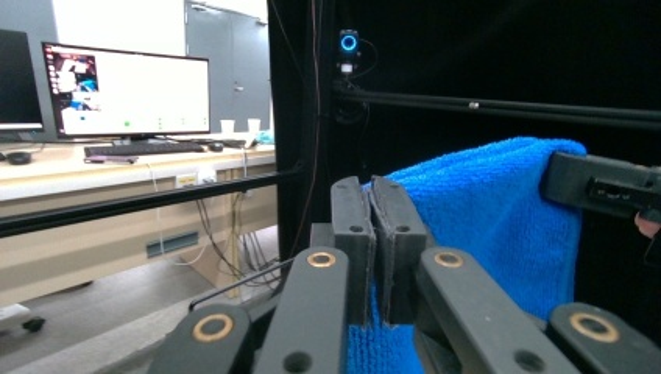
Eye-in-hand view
Does the cloth at (498,211) or the spot at (349,111) sit farther from the camera?
Looking at the cloth at (498,211) and the spot at (349,111), the one further back is the spot at (349,111).
Answer this for the image: the spot at (237,136) closer to the camera than the spot at (123,225)?
nope
What's the depth of the spot at (36,314) in this frame in metres?
In this image, the depth of the spot at (36,314) is roughly 1.49 metres.
distance from camera to the spot at (345,64) in metres?
The spot at (345,64) sits 1.31 metres from the camera.
